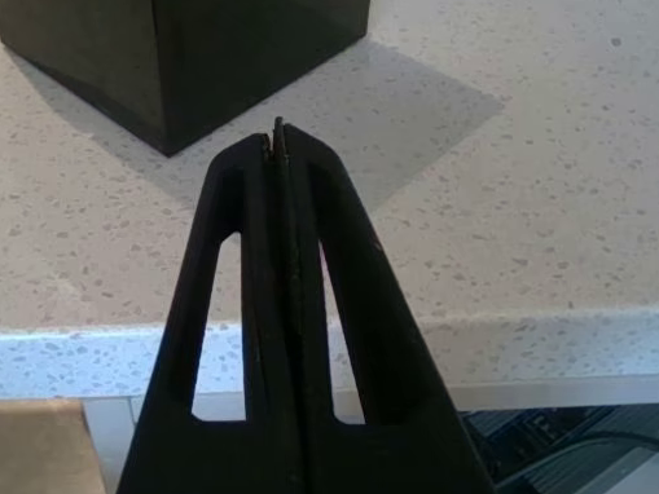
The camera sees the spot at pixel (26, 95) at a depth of 35.7cm.
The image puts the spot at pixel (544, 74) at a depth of 38.2cm.
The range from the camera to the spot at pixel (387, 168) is 33.4cm.
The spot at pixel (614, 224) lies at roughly 32.1cm from the camera.
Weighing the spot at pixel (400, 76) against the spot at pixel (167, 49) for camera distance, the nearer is the spot at pixel (167, 49).
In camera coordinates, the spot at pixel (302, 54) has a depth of 35.7cm.
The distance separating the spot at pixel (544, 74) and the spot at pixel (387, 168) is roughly 9.8cm.
